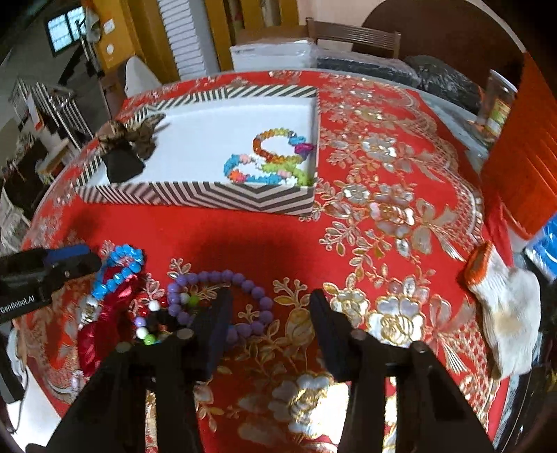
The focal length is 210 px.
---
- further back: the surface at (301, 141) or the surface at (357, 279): The surface at (301, 141).
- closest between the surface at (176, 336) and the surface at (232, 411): The surface at (176, 336).
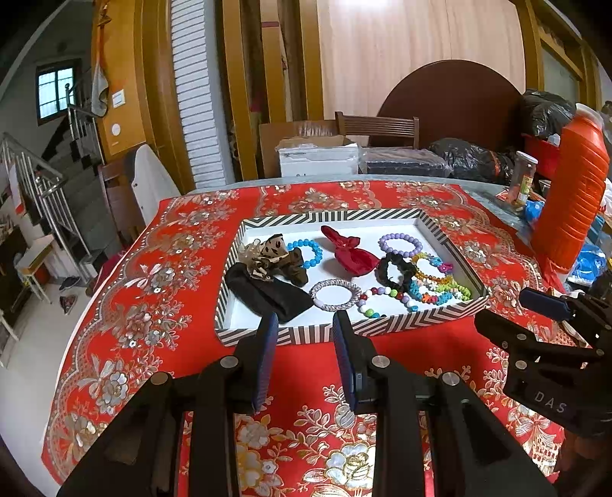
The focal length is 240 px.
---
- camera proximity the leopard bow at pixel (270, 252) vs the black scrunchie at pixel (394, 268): The leopard bow.
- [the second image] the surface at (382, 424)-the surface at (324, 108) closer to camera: The surface at (382, 424).
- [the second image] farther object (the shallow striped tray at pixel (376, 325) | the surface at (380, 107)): The surface at (380, 107).
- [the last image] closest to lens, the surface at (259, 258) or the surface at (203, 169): The surface at (259, 258).
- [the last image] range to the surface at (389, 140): 1040 millimetres.
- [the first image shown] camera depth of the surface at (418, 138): 235 millimetres.
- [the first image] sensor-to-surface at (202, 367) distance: 63 millimetres.
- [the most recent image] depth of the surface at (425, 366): 207 millimetres.
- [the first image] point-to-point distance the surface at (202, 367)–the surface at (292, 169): 182 millimetres.
